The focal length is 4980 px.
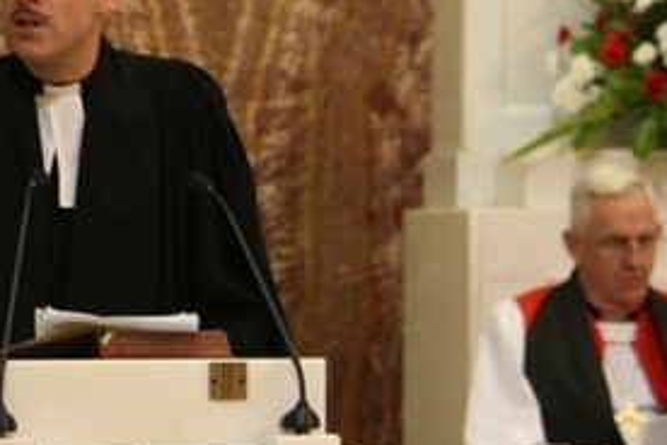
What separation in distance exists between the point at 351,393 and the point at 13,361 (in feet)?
30.2

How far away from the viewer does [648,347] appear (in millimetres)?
13203

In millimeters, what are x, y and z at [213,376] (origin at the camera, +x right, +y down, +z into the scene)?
(-172, 221, 7163)

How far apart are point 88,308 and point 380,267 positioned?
7.84 meters

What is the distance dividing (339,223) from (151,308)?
7.66 meters

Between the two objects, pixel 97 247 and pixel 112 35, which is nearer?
pixel 97 247

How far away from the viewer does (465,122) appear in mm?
14644

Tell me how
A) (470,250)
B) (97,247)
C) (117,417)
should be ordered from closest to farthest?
1. (117,417)
2. (97,247)
3. (470,250)

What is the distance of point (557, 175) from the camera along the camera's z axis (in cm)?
1436

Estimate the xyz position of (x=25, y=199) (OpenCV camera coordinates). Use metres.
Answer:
(-0.50, -0.04, 8.12)

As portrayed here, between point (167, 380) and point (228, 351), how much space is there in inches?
13.4

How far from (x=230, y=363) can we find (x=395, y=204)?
9.17 metres

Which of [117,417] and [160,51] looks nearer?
[117,417]

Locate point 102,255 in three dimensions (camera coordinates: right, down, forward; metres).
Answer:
(-0.40, 0.06, 8.56)

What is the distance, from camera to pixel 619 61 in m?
14.2

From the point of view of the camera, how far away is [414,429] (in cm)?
1505

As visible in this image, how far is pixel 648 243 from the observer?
1304cm

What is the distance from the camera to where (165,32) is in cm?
1611

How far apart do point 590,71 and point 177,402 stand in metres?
7.22

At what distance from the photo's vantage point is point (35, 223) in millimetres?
8565

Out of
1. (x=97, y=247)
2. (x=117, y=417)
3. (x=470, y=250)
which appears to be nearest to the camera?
(x=117, y=417)

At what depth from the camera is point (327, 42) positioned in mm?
16332

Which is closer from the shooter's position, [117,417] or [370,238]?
[117,417]
